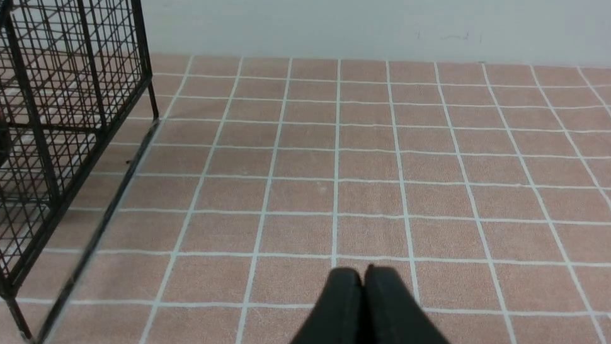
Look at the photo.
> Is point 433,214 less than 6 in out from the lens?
No
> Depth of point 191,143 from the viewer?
18.2 in
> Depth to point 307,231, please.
14.8 in
